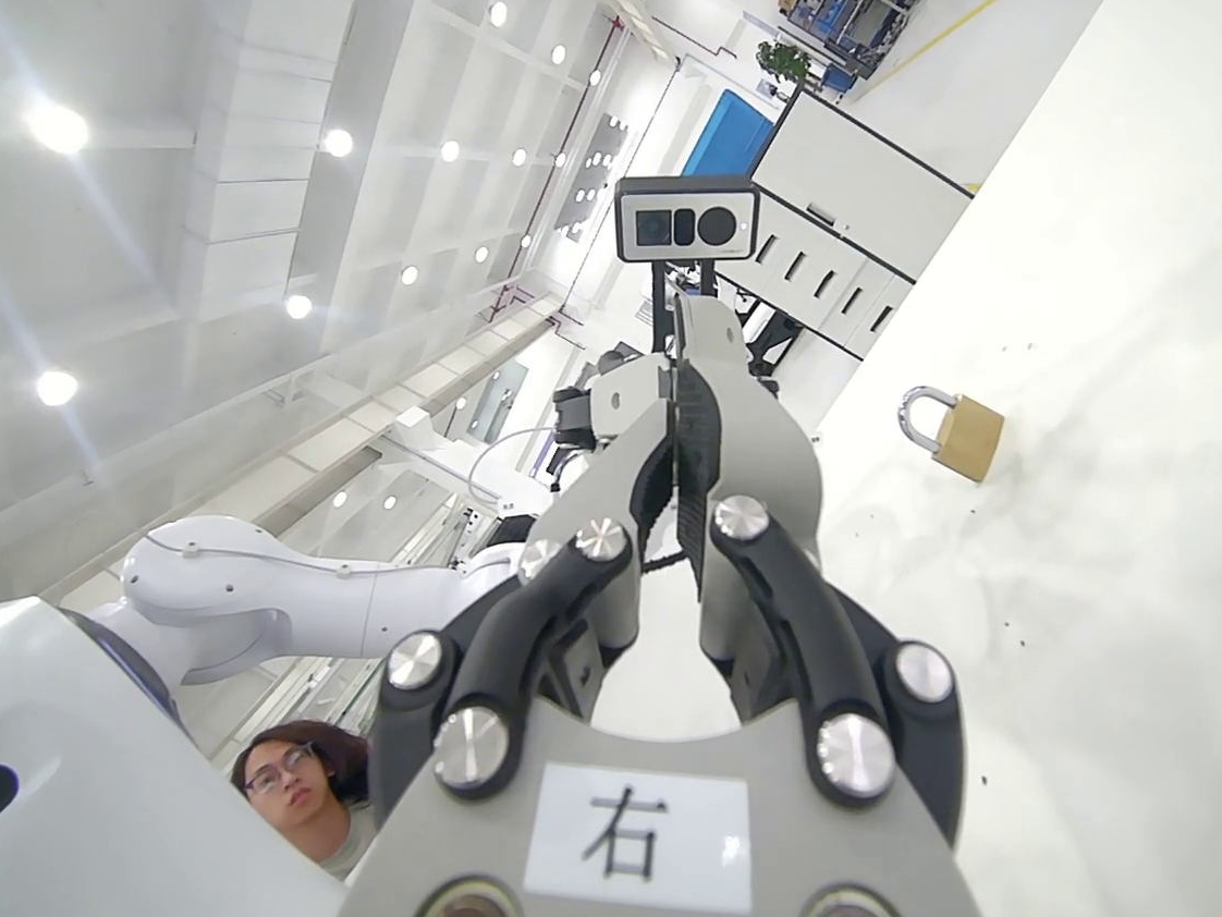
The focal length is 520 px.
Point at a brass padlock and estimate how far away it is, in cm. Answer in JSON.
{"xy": [969, 431], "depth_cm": 30.4}
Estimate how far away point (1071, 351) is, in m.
0.279
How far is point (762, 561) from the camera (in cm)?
8.0
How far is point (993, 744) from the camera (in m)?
0.208
